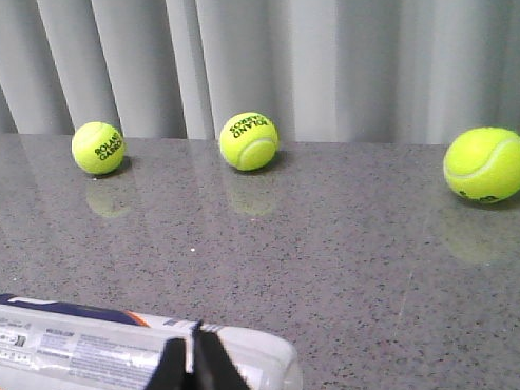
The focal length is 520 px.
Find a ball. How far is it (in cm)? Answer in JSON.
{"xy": [483, 163], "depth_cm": 44.5}
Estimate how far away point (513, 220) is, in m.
0.445
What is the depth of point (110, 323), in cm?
30.2
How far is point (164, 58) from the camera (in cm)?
72.4
